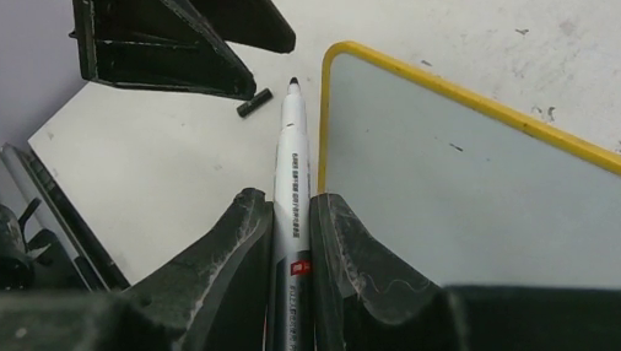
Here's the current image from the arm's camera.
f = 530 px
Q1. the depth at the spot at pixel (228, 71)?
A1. 26.0 cm

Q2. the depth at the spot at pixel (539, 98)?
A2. 45.1 cm

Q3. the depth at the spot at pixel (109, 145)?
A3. 62.4 cm

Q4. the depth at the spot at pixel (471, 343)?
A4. 3.1 cm

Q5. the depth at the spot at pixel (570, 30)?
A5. 47.3 cm

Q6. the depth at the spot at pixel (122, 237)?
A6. 54.3 cm

